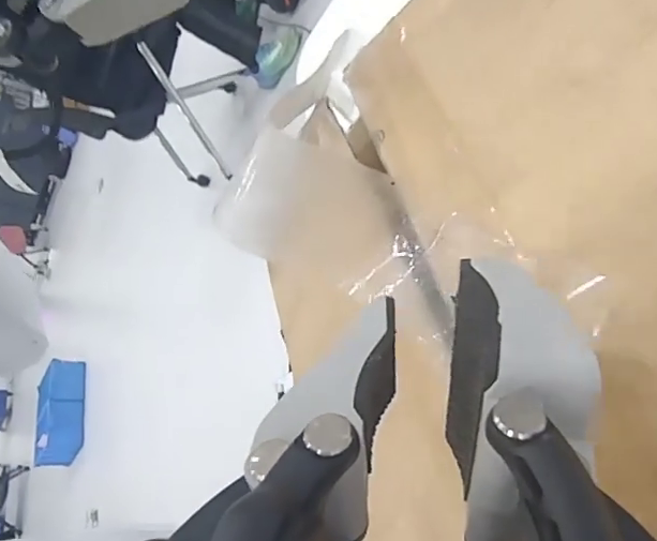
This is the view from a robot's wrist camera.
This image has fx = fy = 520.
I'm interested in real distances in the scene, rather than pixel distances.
- spatial distance point <109, 234> to point <422, 478>: 153.8 inches
- camera proximity point <203, 378> vs point <422, 478>: Point <422, 478>
- point <602, 387> z distance from camera: 5.2 inches
- distance from camera to point <311, 328>: 10.6 inches
- distance from camera to point <612, 435>: 4.9 inches
- point <562, 183> depth estimate: 6.4 inches
- point <109, 234> camera depth: 148.4 inches
